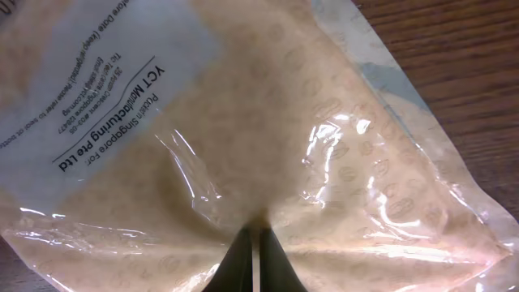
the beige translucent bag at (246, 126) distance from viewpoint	9.2 cm
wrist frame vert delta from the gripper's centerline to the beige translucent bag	3.9 cm up
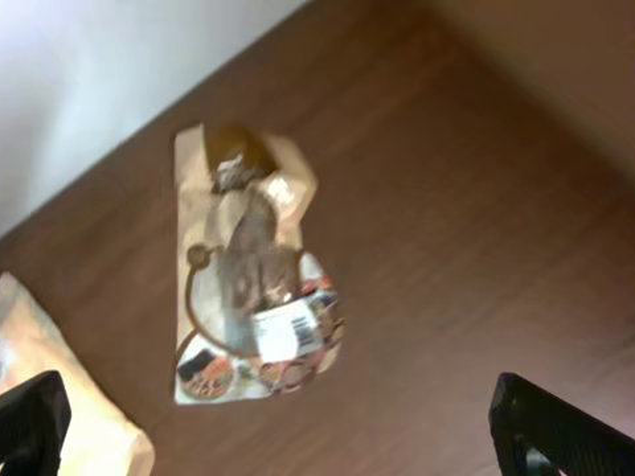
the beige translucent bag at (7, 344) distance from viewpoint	36.6 cm
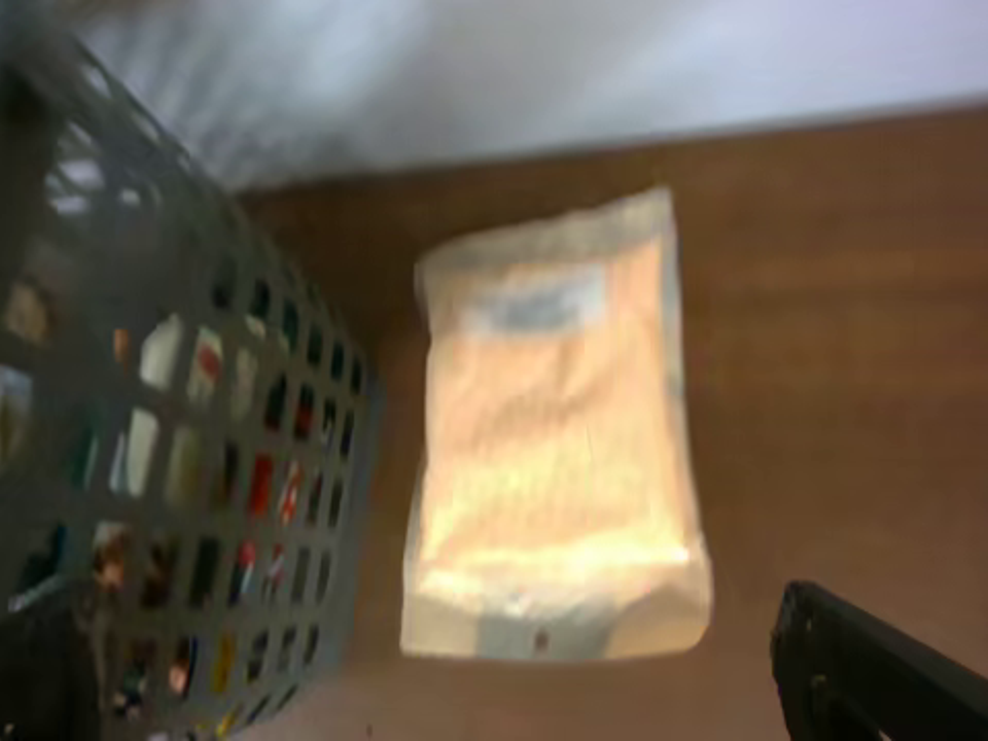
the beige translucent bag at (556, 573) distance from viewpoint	32.3 cm
